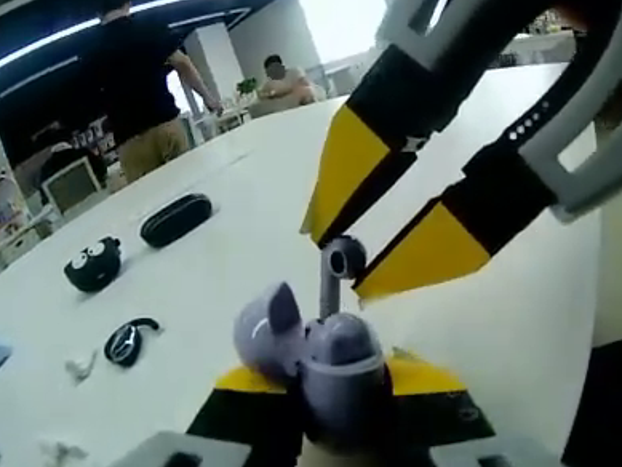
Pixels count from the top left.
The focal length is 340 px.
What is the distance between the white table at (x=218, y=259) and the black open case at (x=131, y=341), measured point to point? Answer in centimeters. 10.1
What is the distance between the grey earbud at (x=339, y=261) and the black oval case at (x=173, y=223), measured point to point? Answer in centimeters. 28.6
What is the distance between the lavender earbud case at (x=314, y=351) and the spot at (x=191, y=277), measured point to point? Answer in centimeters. 19.8
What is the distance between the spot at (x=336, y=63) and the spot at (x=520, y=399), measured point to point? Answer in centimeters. 553.4
